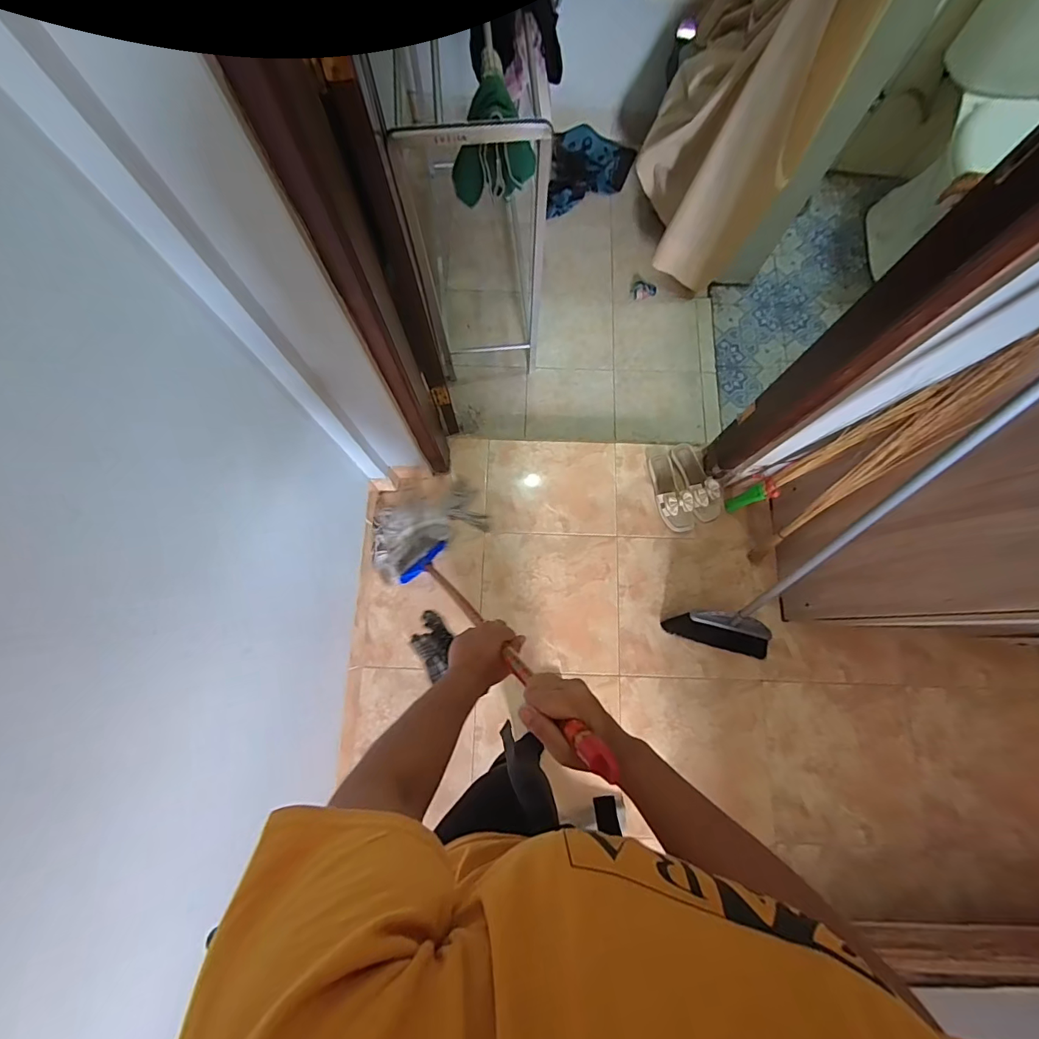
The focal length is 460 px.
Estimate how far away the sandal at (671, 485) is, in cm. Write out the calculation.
Edges: (656, 450), (683, 533)
Physical size ≈ 26.6 cm
Size in the image = √((683 − 656)² + (533 − 450)²) = 87 px
Distance = focal length × physical size ÷ size in the image = 460 × 26.6 ÷ 87 = 140.6 cm
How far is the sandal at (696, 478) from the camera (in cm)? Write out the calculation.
Edges: (690, 444), (705, 522)
Physical size ≈ 24.4 cm
Size in the image = √((705 − 690)² + (522 − 444)²) = 79 px
Distance = focal length × physical size ÷ size in the image = 460 × 24.4 ÷ 79 = 142.1 cm
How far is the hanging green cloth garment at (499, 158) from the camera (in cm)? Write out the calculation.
Edges: (496, 74), (496, 196)
Physical size ≈ 23.3 cm
Size in the image = 196 − 74 = 122 px
Distance = focal length × physical size ÷ size in the image = 460 × 23.3 ÷ 122 = 87.9 cm
